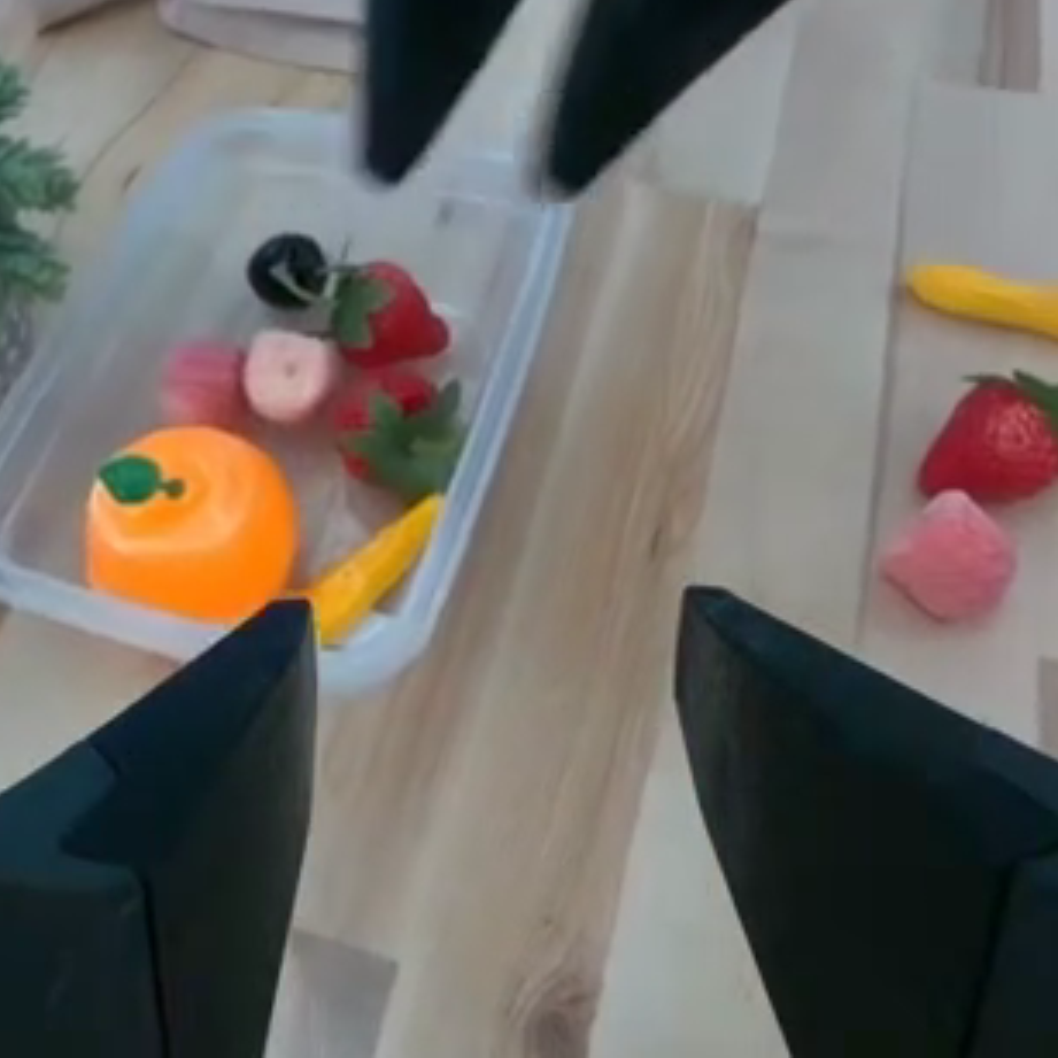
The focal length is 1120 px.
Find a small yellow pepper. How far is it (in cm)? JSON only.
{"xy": [1045, 311], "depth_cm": 32.9}
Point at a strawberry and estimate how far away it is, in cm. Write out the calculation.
Position in the image: (1021, 435)
Edges: (1011, 377), (1011, 501)
Apparent span = 501 - 377 = 124 px
Physical span ~ 3.2 cm
Depth = focal length * physical span / apparent span = 1120 * 3.2 / 124 = 28.9 cm
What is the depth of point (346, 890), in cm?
25.9
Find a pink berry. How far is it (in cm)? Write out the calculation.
Position in the image: (945, 560)
Edges: (912, 521), (997, 606)
Apparent span = sqrt((997 - 912)**2 + (606 - 521)**2) = 120 px
Physical span ~ 2.8 cm
Depth = focal length * physical span / apparent span = 1120 * 2.8 / 120 = 26.1 cm
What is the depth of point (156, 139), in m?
0.422
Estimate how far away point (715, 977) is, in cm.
24.3
